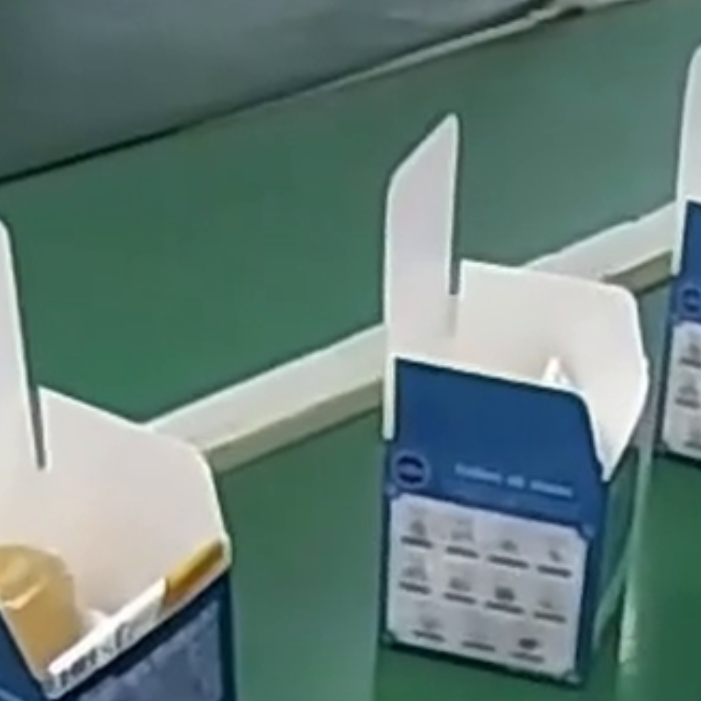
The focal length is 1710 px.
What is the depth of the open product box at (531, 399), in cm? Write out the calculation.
Edge pixels: (456, 115), (456, 658)
Physical size ≈ 20.2 cm
Size in the image = 658 - 115 = 543 px
Distance = focal length × physical size / size in the image = 1710 × 20.2 / 543 = 63.6 cm
